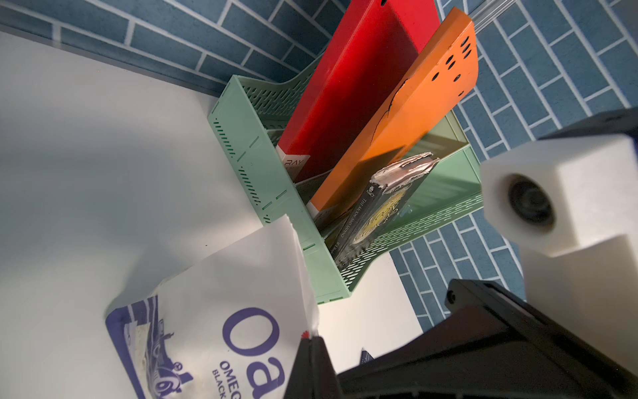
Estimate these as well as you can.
Which way, left or right, should the green rack at (249, 117) be dragged across the image to reach the black book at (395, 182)?

right

Does the green rack at (249, 117) need to move down or up in the image so that it reaches the black book?

down

